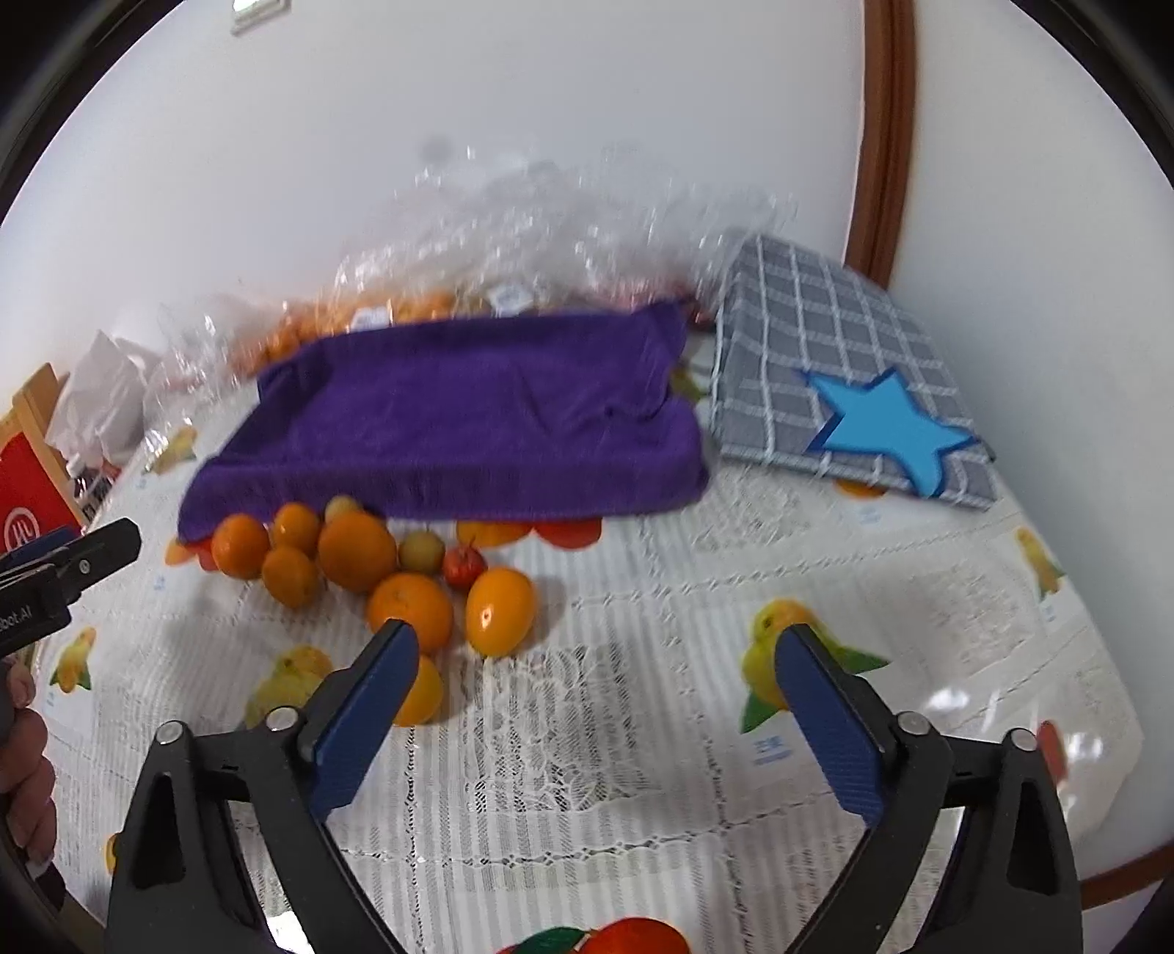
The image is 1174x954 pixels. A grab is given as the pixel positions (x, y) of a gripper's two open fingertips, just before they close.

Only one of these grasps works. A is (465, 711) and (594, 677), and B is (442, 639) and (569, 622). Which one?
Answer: B

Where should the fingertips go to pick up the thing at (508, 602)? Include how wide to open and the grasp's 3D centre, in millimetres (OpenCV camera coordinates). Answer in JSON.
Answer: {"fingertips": [[447, 641], [563, 605]], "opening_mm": 58, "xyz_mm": [-42, 58, 201]}

